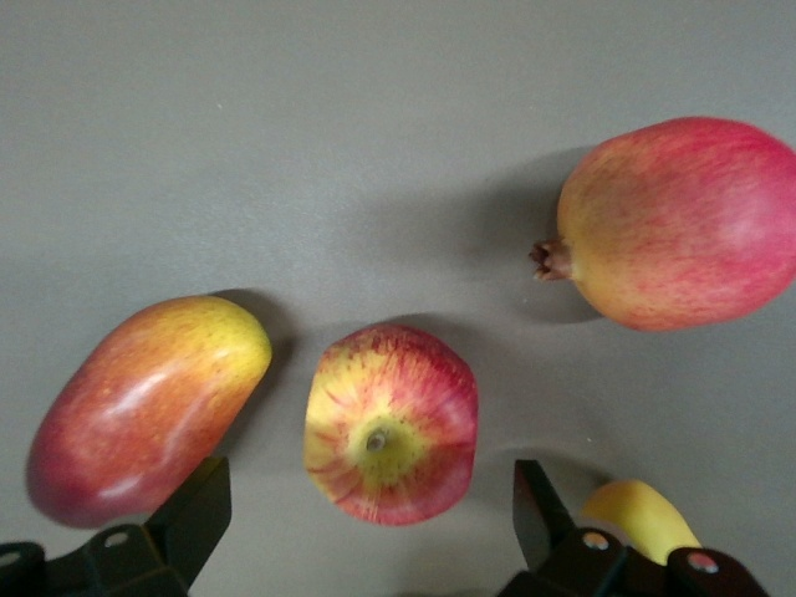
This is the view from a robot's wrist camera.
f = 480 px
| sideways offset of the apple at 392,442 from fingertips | right 7 millimetres |
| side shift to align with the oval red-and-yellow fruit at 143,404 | left 86 millimetres |
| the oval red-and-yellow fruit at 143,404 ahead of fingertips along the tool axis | 16 millimetres |
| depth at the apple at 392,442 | 166 millimetres |
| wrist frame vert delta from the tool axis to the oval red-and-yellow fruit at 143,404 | up 23 millimetres |
